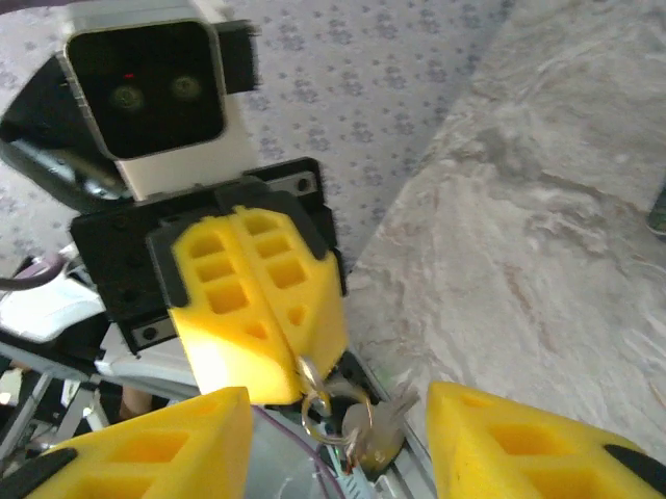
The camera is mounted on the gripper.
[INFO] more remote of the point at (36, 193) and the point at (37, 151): the point at (36, 193)
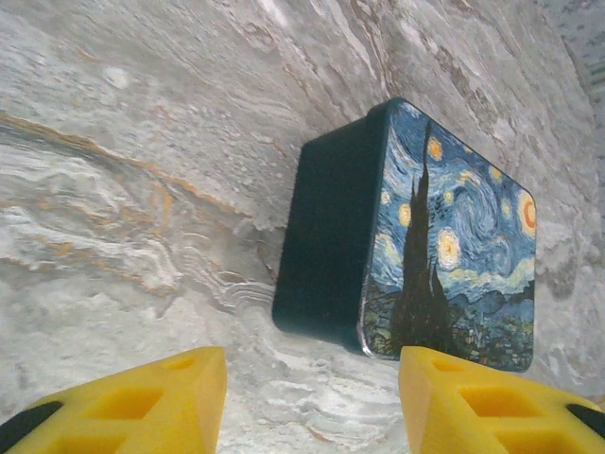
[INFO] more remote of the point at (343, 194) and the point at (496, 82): the point at (496, 82)
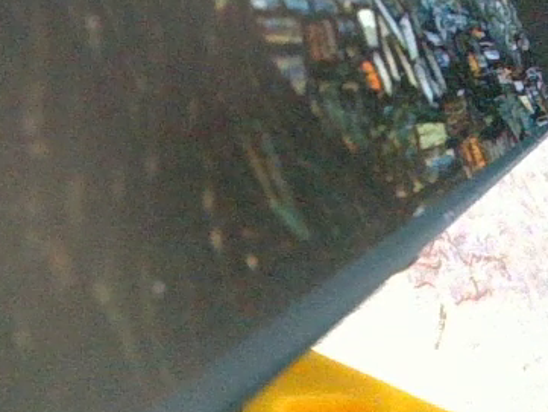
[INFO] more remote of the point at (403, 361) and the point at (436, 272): the point at (436, 272)
